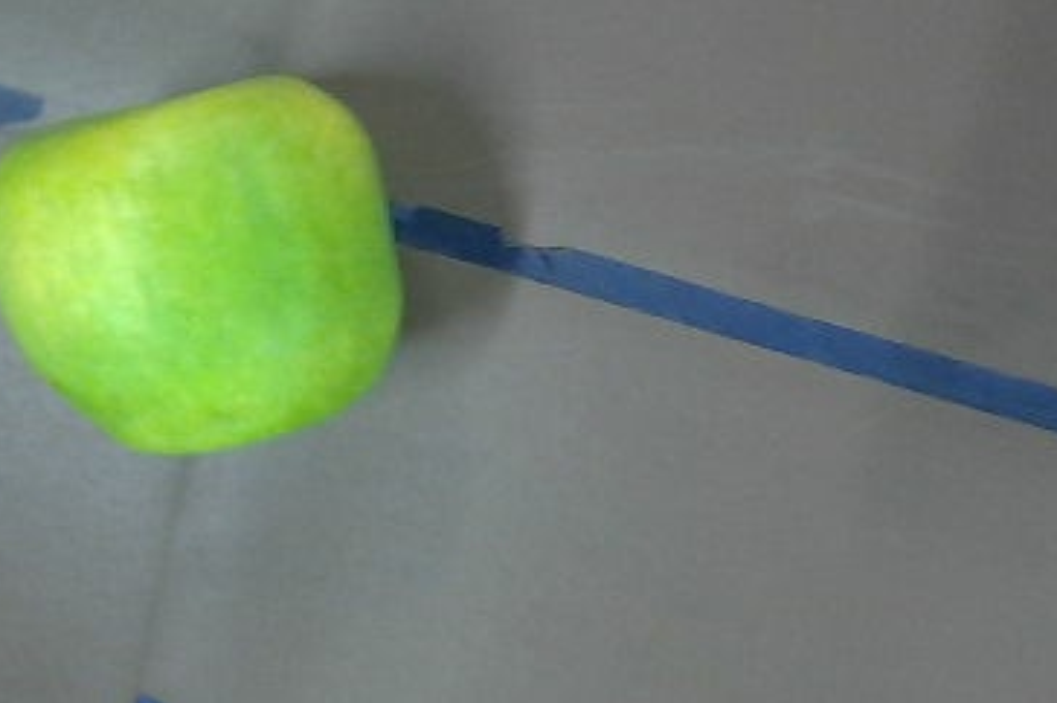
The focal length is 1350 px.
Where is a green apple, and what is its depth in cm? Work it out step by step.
Location: (187, 251)
Endpoints: (6, 319), (390, 227)
Apparent span = √((390 − 6)² + (319 − 227)²) = 395 px
True span ≈ 7.7 cm
Distance from the camera = focal length × true span / apparent span = 1350 × 7.7 / 395 = 26.3 cm
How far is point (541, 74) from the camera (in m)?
0.31
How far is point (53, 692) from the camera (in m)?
0.35
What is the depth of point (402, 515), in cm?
33.2
